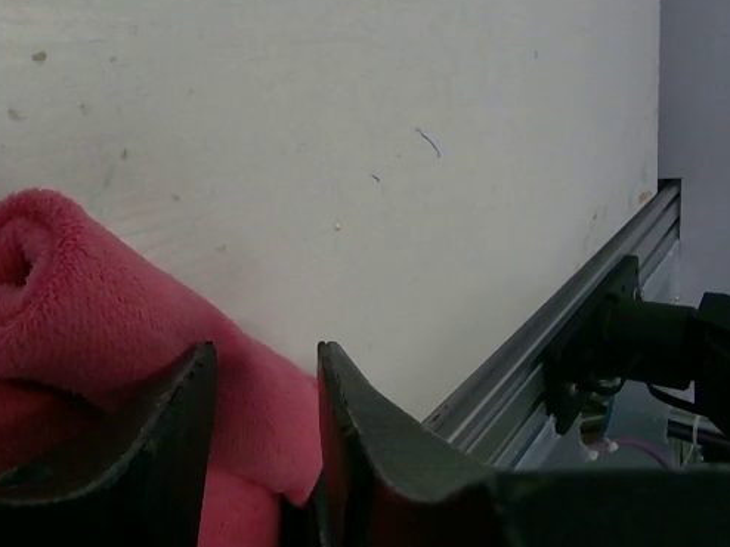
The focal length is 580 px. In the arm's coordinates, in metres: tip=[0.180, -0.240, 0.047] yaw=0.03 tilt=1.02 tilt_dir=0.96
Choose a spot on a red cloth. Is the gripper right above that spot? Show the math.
Red cloth: at (39, 302)
Where the gripper would land: (240, 342)
Error right in the picture ≈ -0.053 m
Error up in the picture ≈ 0.018 m
Picture right, in the arm's axes = (cos(yaw), sin(yaw)) = (cos(0.03), sin(0.03)) = (1.000, 0.030)
Picture up, in the arm's axes = (-sin(yaw), cos(yaw)) = (-0.030, 1.000)
Move = error right * picture right + error up * picture up = -0.053 * (1.000, 0.030) + 0.018 * (-0.030, 1.000) = (-0.054, 0.016) m
Target = tip + move = (0.180, -0.240) + (-0.054, 0.016) = (0.126, -0.224) m
Length of the move = sqrt((-0.054)^2 + 0.016^2) = 0.056 m
Lined up (within 0.02 m)? 0.056 >= 0.02, so no
